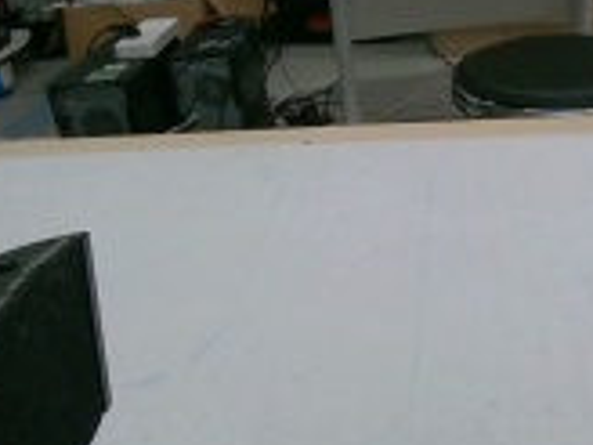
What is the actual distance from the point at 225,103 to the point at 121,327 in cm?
155.4

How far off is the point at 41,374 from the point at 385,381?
7.14 inches

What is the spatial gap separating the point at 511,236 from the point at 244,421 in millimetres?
141

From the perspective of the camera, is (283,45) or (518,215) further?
(283,45)

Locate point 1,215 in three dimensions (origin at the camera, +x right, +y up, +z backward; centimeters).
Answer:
(-14.7, 0.3, -41.0)

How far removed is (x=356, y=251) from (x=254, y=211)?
0.066 meters

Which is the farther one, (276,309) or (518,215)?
(518,215)

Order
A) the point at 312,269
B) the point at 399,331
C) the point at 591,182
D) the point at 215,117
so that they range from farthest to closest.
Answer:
1. the point at 215,117
2. the point at 591,182
3. the point at 312,269
4. the point at 399,331

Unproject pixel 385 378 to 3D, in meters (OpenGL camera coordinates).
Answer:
(0.029, -0.051, -0.254)

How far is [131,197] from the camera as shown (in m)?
0.406

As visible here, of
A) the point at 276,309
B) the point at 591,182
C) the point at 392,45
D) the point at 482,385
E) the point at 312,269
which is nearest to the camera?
the point at 482,385

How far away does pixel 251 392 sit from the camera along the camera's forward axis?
25.8 centimetres

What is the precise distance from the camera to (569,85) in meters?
1.095

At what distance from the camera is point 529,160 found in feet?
1.252

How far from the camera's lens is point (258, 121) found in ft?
6.432

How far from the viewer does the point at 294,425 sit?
0.241 m

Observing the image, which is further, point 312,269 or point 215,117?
point 215,117

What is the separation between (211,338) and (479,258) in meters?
0.109

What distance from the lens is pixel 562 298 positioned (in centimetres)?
27.8

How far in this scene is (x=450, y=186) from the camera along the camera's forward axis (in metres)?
0.369

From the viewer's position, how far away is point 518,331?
0.869 feet

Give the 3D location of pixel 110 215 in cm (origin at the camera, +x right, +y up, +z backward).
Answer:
(-8.9, 0.3, -39.0)

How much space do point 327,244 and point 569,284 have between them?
103 millimetres
